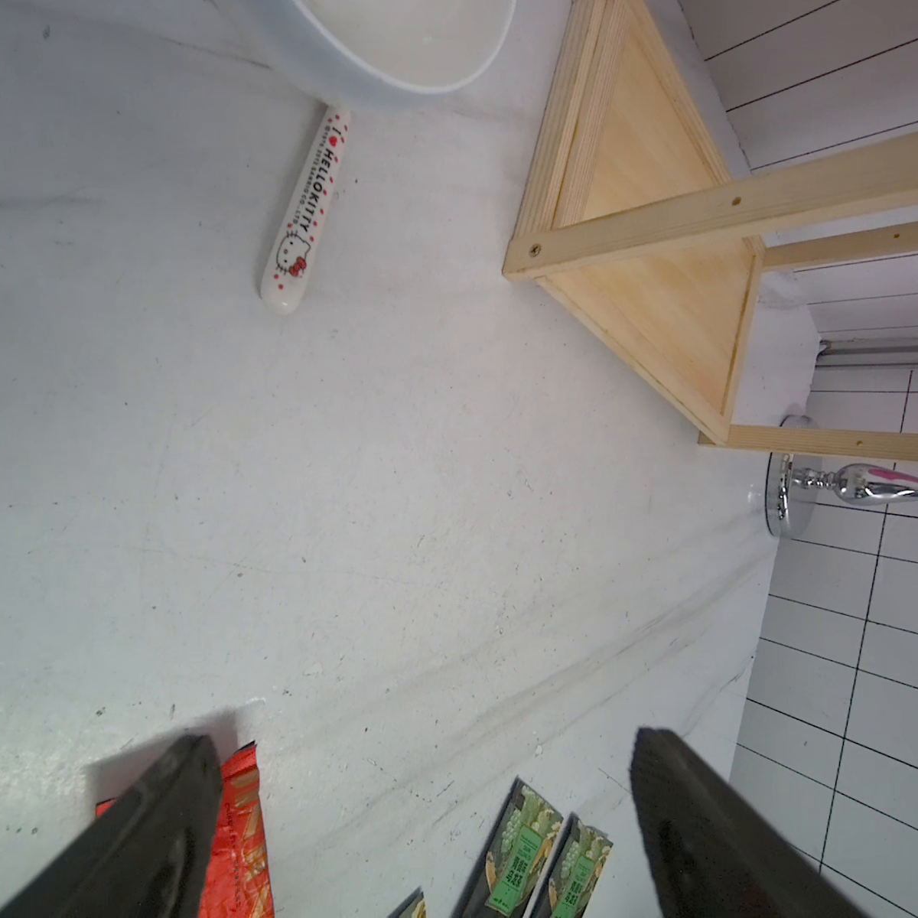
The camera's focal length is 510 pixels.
How far away along the pointing direction is the white bowl at pixel column 439, row 52 from the gripper fingertips in metres? Answer in a sentence.
=> The gripper's remaining advance to be level with the white bowl at pixel column 439, row 52 is 0.17 metres.
How far away along the pointing direction is the white Hello Kitty stick at pixel column 291, row 256 from the gripper fingertips in metres? Answer in a sentence.
=> The gripper's remaining advance to be level with the white Hello Kitty stick at pixel column 291, row 256 is 0.15 metres.
Where does the white Hello Kitty stick at pixel column 291, row 256 sit laterally compared with the fingertips in metres? Answer in a sentence.
=> Relative to the jaws, the side-to-side position of the white Hello Kitty stick at pixel column 291, row 256 is 0.05 metres left.
